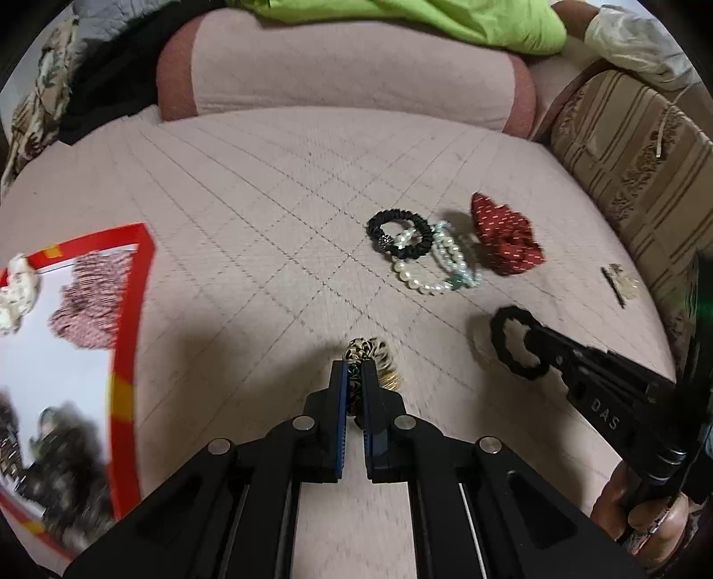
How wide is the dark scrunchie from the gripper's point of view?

Roughly 5.8 centimetres.

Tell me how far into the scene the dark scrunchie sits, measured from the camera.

I'd estimate 21.4 centimetres.

